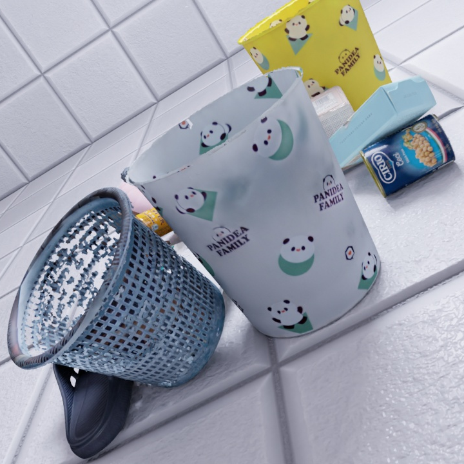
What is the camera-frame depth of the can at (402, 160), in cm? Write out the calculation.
Edge pixels: (370, 174), (446, 134)
Actual size across the view ~ 12.0 cm
Size in pixels = sqrt((446 - 370)**2 + (174 - 134)**2) = 86 px
Focal length ~ 590 px
Distance = focal length * actual size / size in pixels = 590 * 12.0 / 86 = 82.3 cm
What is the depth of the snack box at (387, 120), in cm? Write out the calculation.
Edge pixels: (333, 151), (426, 82)
Actual size across the view ~ 16.9 cm
Size in pixels = sqrt((426 - 333)**2 + (151 - 82)**2) = 116 px
Distance = focal length * actual size / size in pixels = 590 * 16.9 / 116 = 86.0 cm
